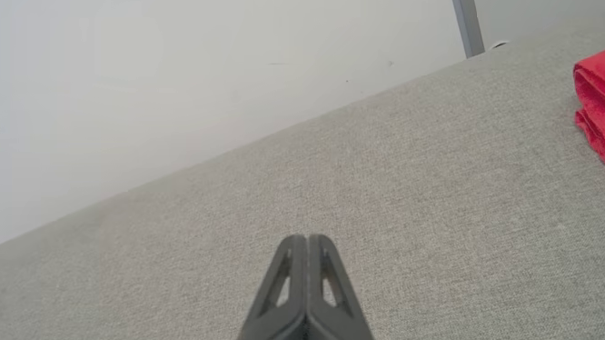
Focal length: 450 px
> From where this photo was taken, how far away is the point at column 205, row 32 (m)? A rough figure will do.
around 0.61 m
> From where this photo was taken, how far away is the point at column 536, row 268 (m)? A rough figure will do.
around 0.21 m
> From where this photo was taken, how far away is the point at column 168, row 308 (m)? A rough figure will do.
around 0.30 m
